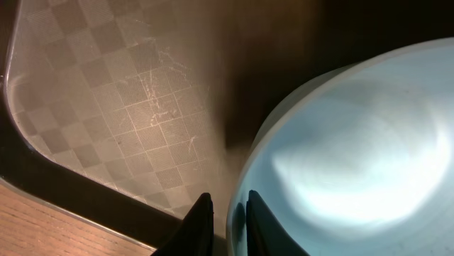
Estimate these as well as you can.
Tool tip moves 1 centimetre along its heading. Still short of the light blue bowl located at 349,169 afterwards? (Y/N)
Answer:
Y
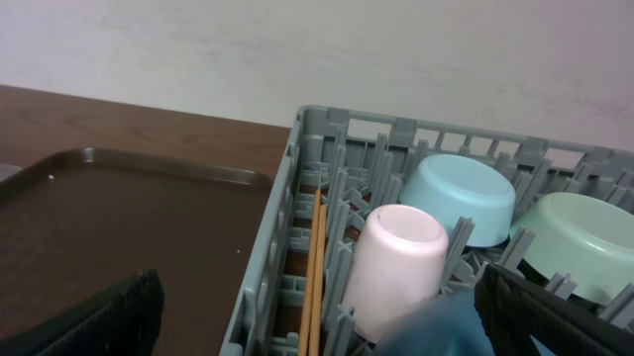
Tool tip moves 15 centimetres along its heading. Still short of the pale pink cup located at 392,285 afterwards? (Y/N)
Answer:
N
